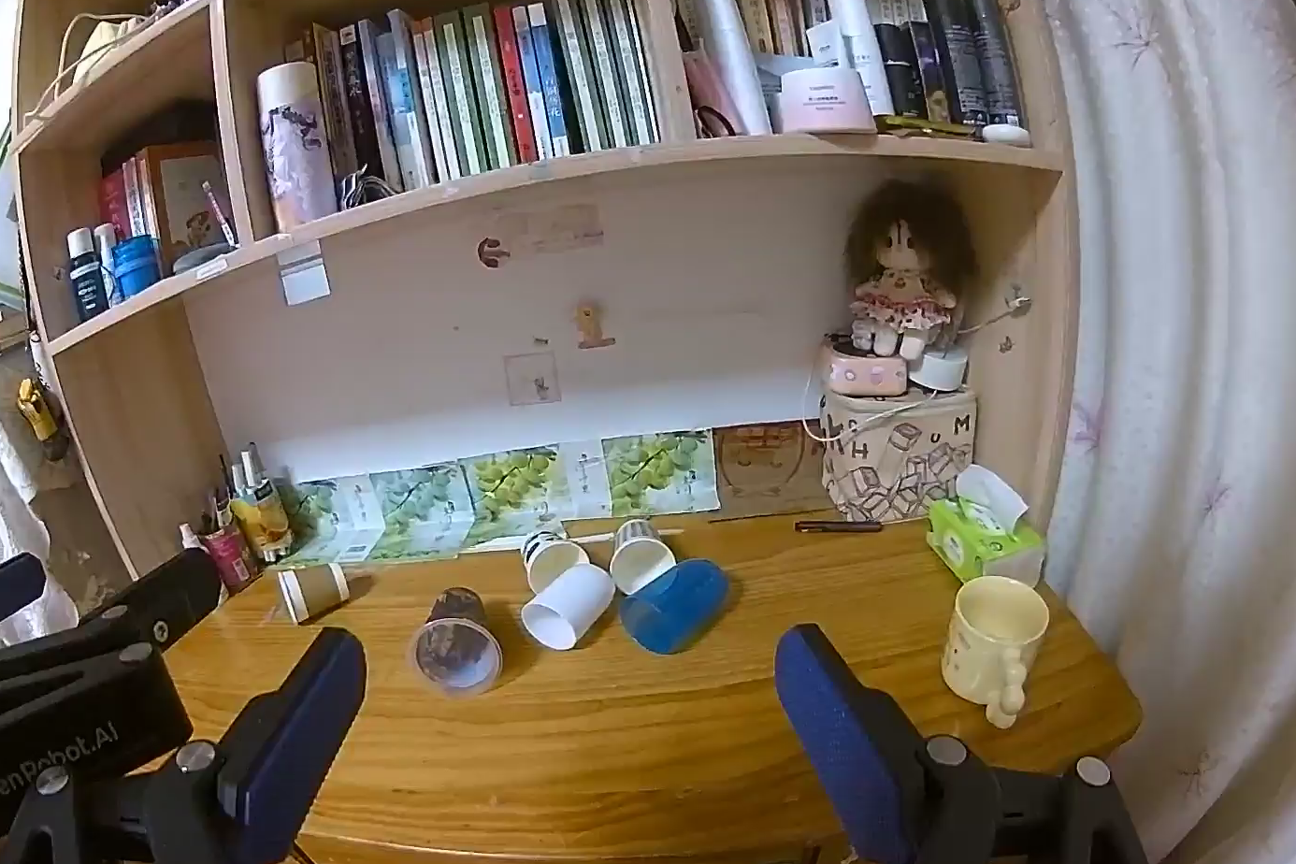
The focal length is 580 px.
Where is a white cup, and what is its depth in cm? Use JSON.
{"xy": [561, 613], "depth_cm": 55.3}
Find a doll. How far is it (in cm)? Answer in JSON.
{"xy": [909, 254], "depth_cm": 56.2}
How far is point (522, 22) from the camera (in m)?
0.46
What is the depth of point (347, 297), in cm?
74.6
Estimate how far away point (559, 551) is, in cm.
64.1
